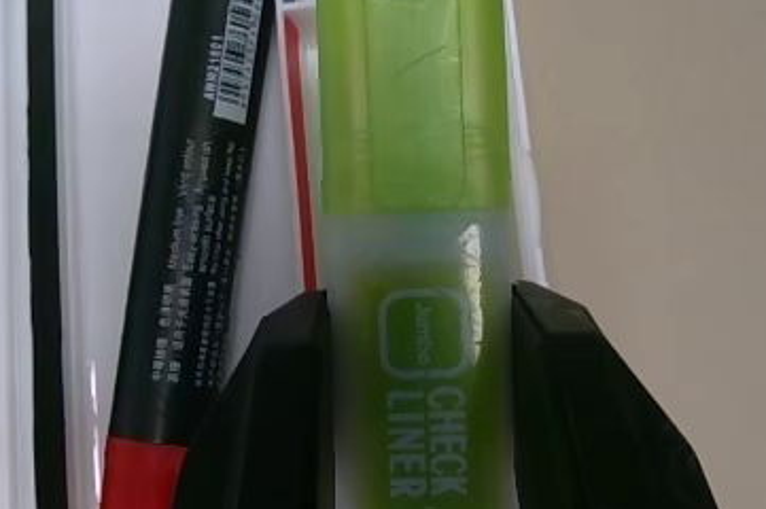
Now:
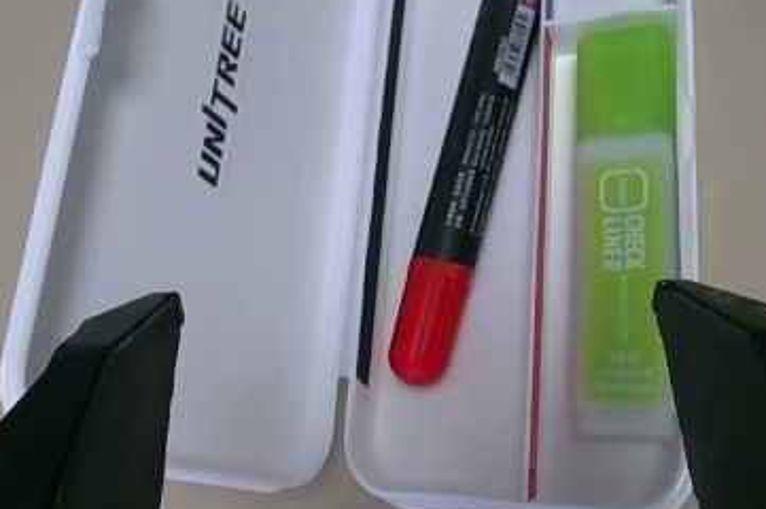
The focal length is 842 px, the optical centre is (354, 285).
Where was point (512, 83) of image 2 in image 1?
[239, 114]
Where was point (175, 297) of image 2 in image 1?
out of view
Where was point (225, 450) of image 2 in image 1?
out of view
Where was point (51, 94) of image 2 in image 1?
out of view
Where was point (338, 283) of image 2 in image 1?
out of view
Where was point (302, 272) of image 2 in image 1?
out of view
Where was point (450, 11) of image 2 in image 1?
out of view
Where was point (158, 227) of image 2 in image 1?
out of view
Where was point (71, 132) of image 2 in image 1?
out of view
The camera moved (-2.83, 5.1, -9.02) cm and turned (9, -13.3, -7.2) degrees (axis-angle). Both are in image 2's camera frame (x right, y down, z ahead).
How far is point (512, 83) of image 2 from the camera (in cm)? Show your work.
Match in image 1: (239, 114)
Lens distortion: small
Without the rotation = (239, 114) rotated by (-9, 13.3, 7.2) degrees = (449, 248)
Disparity in y = 248 − 83 = 165 px
Pixels from centre = 248 − 285 = -37 px
Depth = (focal length × move down − pixels from centre × move ahead) ÷ disparity = (842 × 5.1 − (-37) × (-9.02)) ÷ 165 = (4294.2 − 333.74) ÷ 165 = 3960.46 ÷ 165 = 24.0 cm
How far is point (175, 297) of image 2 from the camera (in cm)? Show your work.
Match in image 1: out of view, so can't triangulate
Depth by eye ≈ 12.0 cm
